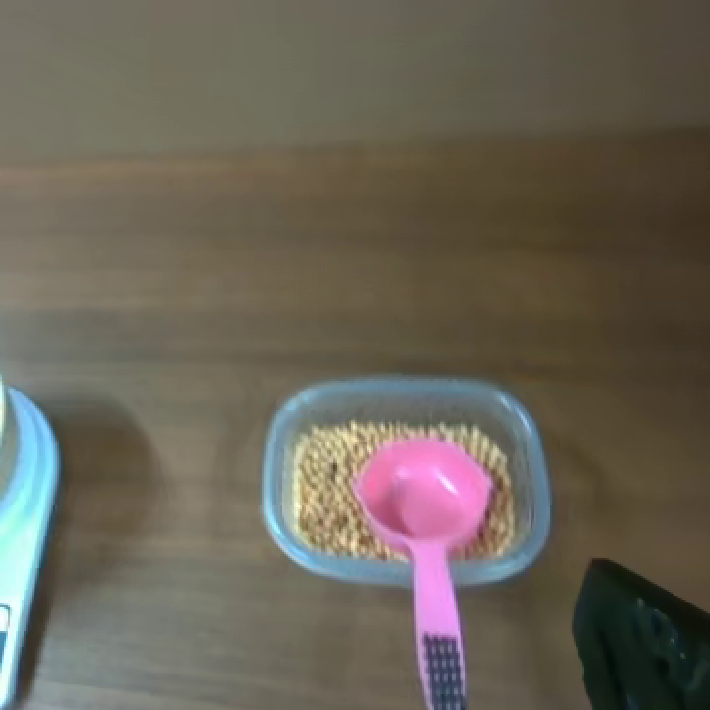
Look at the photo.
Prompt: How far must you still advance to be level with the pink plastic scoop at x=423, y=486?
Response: 0.255 meters

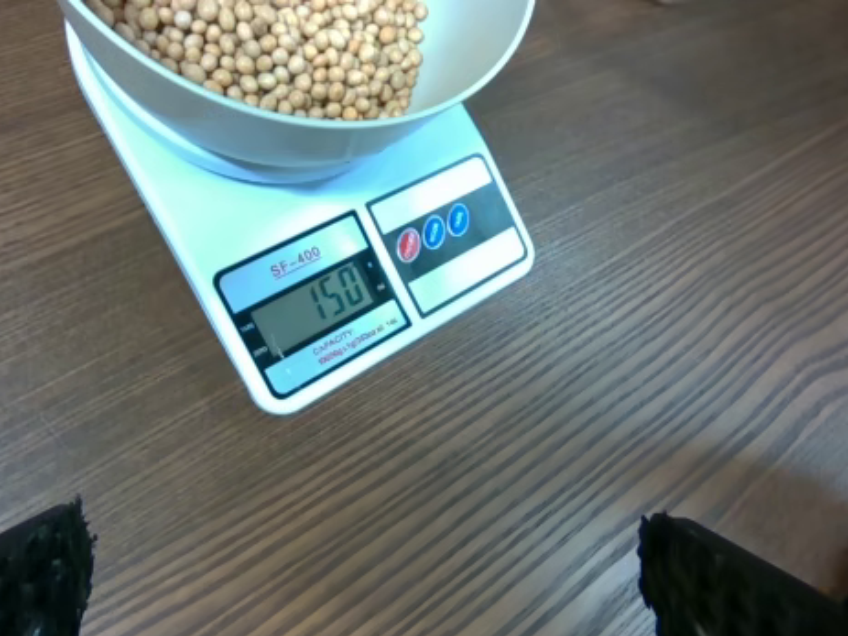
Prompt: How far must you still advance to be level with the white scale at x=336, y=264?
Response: 0.164 meters

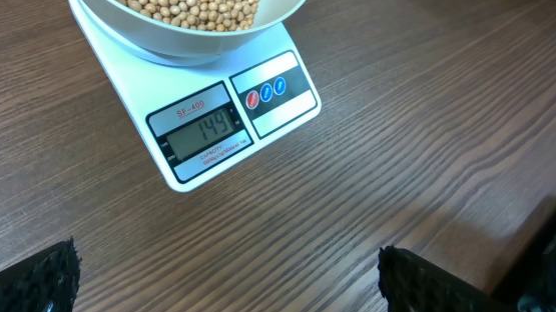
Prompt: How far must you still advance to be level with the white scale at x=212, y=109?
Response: 0.164 meters

